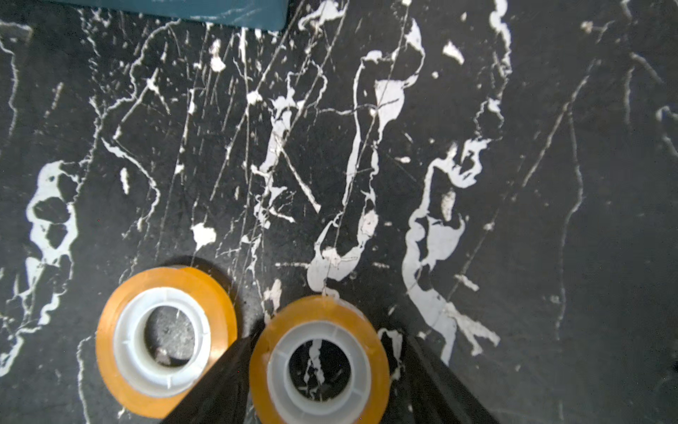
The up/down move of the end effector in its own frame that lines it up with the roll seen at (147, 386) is 1.2 centimetres down.
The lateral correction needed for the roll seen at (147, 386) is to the left.
